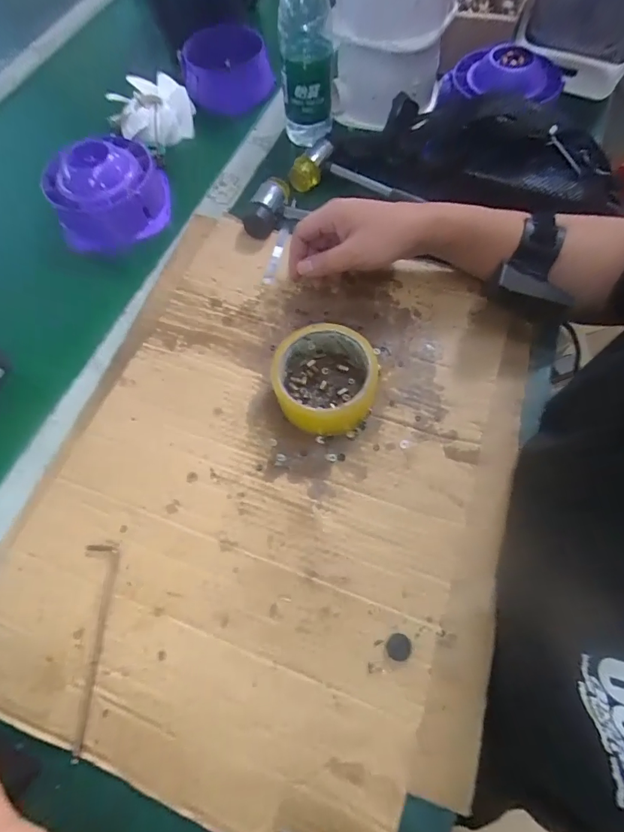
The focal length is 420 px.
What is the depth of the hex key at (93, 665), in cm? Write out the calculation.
Opposite edges: (94, 544), (78, 761)
Actual size ≈ 16.4 cm
Apparent size = √((94 - 78)² + (761 - 544)²) = 218 px
Distance = focal length · actual size / apparent size = 420 · 16.4 / 218 = 31.6 cm
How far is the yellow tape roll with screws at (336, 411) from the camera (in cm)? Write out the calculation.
Opposite edges: (326, 323), (326, 437)
Actual size ≈ 10.2 cm
Apparent size = 437 - 323 = 114 px
Distance = focal length · actual size / apparent size = 420 · 10.2 / 114 = 37.6 cm
